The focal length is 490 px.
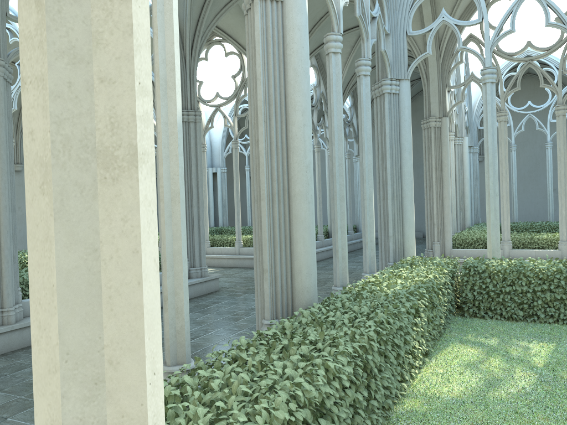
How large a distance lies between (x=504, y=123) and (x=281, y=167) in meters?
9.61

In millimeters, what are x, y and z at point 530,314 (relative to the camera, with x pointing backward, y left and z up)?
(-7207, -3620, -1499)

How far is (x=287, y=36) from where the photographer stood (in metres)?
4.67

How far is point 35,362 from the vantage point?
2.14 ft

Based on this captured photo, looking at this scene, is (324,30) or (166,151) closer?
(166,151)

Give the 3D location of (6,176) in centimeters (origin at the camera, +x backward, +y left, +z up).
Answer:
(-687, 387, 51)

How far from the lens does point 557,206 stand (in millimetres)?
22911

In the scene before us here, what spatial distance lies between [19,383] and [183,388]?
3880 millimetres

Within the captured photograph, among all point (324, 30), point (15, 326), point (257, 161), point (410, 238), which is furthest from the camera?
point (324, 30)

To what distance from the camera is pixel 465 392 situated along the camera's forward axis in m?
4.60

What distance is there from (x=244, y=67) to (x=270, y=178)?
11944 mm

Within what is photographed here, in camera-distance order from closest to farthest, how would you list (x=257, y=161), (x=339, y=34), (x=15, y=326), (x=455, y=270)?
(x=257, y=161)
(x=339, y=34)
(x=15, y=326)
(x=455, y=270)

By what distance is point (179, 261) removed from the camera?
337 centimetres

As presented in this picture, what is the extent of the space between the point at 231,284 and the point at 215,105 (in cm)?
682

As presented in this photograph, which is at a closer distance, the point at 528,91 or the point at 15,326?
the point at 15,326

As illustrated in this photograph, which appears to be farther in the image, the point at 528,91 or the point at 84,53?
the point at 528,91

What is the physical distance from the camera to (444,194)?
42.4 feet

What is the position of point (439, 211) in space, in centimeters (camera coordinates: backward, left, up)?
(-1287, -408, 2)

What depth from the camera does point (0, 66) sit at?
6.83 metres

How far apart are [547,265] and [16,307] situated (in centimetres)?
761

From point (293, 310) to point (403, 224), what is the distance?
465 centimetres

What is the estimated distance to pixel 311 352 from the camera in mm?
3423

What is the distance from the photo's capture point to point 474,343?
6156mm
